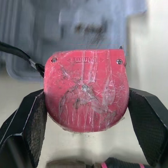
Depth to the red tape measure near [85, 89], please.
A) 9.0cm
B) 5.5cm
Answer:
A)
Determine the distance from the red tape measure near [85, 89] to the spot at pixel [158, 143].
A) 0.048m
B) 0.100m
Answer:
A)
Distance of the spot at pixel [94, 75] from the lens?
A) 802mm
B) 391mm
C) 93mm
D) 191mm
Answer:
C)
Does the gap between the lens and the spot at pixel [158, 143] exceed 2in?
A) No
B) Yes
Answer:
B)
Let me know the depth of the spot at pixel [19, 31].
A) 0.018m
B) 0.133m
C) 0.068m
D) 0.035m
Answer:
B)
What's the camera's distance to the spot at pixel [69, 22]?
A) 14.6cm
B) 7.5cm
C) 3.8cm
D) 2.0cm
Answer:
A)
